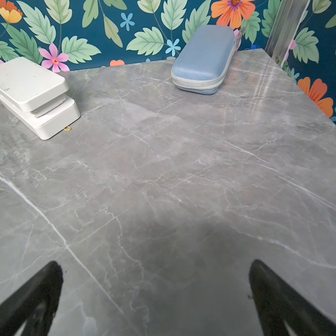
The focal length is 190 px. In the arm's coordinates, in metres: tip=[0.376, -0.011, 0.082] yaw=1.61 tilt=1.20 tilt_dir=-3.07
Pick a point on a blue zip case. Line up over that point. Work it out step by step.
Blue zip case: at (202, 60)
Where the gripper would land: (156, 296)
Gap right in the picture ≈ 0.082 m
Gap up in the picture ≈ 0.270 m
Picture right, in the arm's axes = (cos(yaw), sin(yaw)) = (cos(1.61), sin(1.61)) = (-0.039, 0.999)
Picture up, in the arm's axes = (-sin(yaw), cos(yaw)) = (-0.999, -0.039)
Move = gap right * picture right + gap up * picture up = 0.082 * (-0.039, 0.999) + 0.270 * (-0.999, -0.039) = (-0.273, 0.071) m
New position = tip + move = (0.376, -0.011) + (-0.273, 0.071) = (0.103, 0.060) m
Length of the move = sqrt((-0.273)^2 + 0.071^2) = 0.282 m
Already lined up (within 0.02 m)? 0.282 >= 0.02, so no
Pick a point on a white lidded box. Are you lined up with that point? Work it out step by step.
White lidded box: at (32, 92)
Where the gripper would land: (156, 296)
Gap right in the picture ≈ -0.141 m
Gap up in the picture ≈ 0.188 m
Picture right, in the arm's axes = (cos(yaw), sin(yaw)) = (cos(1.61), sin(1.61)) = (-0.039, 0.999)
Picture up, in the arm's axes = (-sin(yaw), cos(yaw)) = (-0.999, -0.039)
Move = gap right * picture right + gap up * picture up = -0.141 * (-0.039, 0.999) + 0.188 * (-0.999, -0.039) = (-0.182, -0.148) m
New position = tip + move = (0.376, -0.011) + (-0.182, -0.148) = (0.194, -0.159) m
Length of the move = sqrt((-0.182)^2 + (-0.148)^2) = 0.235 m
Lined up (within 0.02 m)? 0.235 >= 0.02, so no
